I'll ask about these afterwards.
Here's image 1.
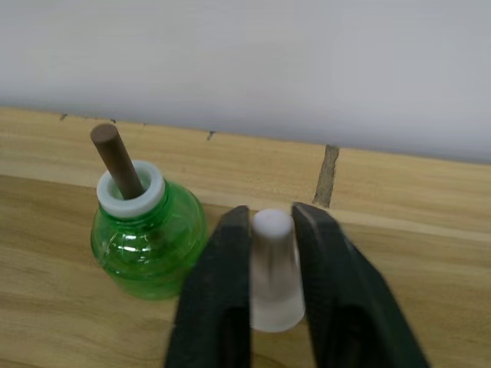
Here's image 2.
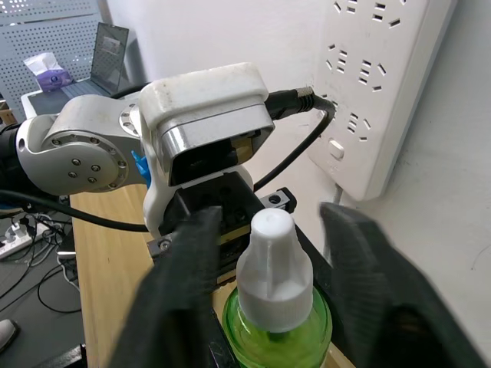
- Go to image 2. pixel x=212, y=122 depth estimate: 106 millimetres
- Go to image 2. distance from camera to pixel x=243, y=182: 160 millimetres
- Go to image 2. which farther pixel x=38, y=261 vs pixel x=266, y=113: Pixel x=38, y=261
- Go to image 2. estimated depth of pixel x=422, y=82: 192 millimetres
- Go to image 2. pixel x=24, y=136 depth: 190 millimetres
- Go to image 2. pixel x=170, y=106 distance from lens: 101 millimetres
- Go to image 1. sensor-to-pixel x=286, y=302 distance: 101 millimetres
